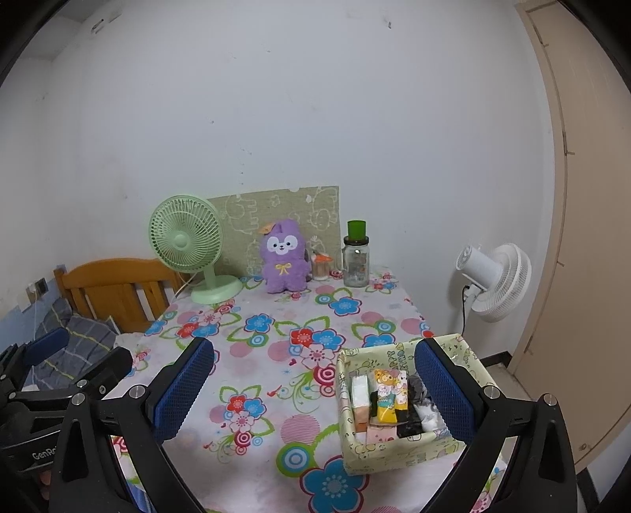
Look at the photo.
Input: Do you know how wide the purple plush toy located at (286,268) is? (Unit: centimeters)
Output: Something like 12.6 cm.
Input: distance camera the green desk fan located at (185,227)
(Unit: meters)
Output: The green desk fan located at (185,227) sits about 0.532 m away.
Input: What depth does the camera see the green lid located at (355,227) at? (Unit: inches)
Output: Around 25.4 in.
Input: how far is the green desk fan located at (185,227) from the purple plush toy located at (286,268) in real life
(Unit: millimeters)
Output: That's roughly 300 mm.
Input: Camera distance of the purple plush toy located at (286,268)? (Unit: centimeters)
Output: About 68.5 cm.
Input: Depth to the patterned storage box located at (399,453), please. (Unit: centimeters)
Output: Roughly 17.9 cm from the viewpoint.
